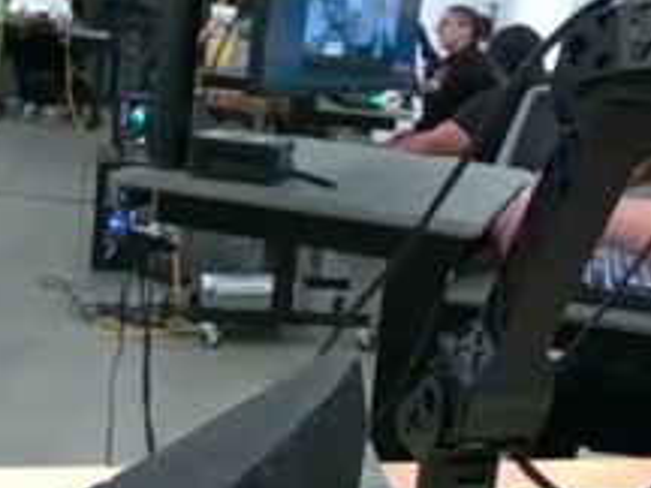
Operator: In this picture, how far from the camera is the surface at (61, 375)? Answer in meters. Just the number.
Robot: 3.42
Operator: Which is nearer to the camera, would you say: the surface at (4, 13) or the surface at (200, 402)?
Robot: surface at (200, 402)
Operator: How far does the surface at (119, 320) lie from the point of view of this shot? Answer in meters. Just the number.
Robot: 3.95
Operator: Range to the surface at (176, 221)? Answer in meters. Just the number.
Robot: 1.27
Operator: Between the surface at (622, 88) and the surface at (49, 13), which is further from where the shot was taken?
Robot: surface at (49, 13)
